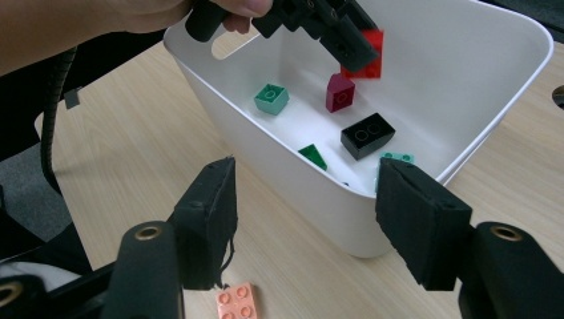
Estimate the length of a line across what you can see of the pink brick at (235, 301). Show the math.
True size ≈ 3.1 cm
Edges: (217, 304), (253, 300)
Size in the image = √((253 − 217)² + (304 − 300)²) = 36 px
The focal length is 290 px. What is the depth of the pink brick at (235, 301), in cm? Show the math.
Depth = focal length × true size ÷ size in the image = 290 × 3.1 ÷ 36 = 25.0 cm
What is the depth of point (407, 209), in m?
0.08
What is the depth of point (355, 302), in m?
0.25
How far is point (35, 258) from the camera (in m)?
0.40
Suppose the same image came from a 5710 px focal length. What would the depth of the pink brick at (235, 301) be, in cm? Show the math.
Depth = focal length × true size ÷ size in the image = 5710 × 3.1 ÷ 36 = 491.7 cm
